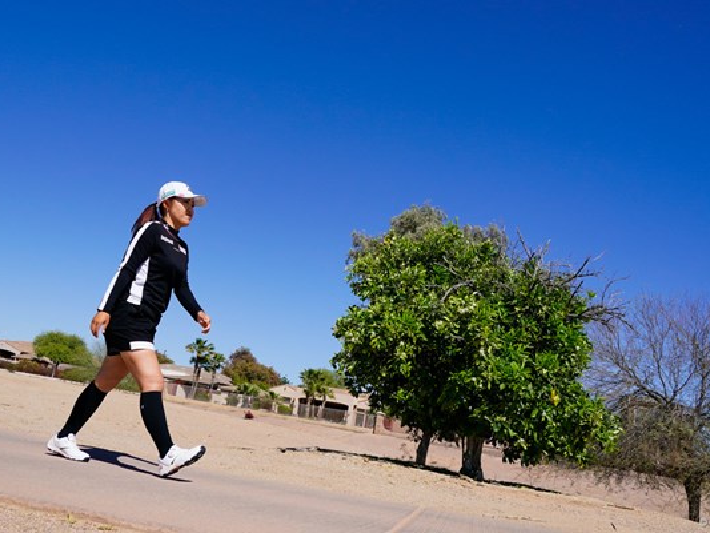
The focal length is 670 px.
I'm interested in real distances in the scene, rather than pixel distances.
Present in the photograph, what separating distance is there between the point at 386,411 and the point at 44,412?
6542 millimetres

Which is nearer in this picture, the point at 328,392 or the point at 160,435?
the point at 160,435

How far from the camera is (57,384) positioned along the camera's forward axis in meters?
31.2

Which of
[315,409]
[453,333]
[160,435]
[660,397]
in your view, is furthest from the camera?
[315,409]

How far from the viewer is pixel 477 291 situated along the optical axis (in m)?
13.4

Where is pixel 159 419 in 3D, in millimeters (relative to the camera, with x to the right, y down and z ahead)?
(-1327, 1034, 4505)

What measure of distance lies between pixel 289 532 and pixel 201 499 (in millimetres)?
797

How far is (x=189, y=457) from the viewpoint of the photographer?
4.48 metres

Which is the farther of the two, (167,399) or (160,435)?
(167,399)

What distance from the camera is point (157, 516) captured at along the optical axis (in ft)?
10.4

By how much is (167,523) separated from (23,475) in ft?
3.79

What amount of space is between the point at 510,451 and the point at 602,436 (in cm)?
171

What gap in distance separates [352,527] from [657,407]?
15.1 m

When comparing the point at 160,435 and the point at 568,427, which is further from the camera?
the point at 568,427

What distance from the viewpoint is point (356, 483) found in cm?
775

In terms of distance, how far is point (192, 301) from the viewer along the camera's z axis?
16.5 feet

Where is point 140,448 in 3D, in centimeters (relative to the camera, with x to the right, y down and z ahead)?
(-242, 205, 751)

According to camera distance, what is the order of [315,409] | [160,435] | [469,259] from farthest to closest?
1. [315,409]
2. [469,259]
3. [160,435]

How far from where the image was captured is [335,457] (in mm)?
10691

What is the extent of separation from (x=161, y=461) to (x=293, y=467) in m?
4.13

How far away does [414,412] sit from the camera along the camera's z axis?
43.1 ft

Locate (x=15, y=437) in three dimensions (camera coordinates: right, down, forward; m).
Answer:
(-3.05, 1.54, 5.96)

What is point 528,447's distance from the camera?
1198cm
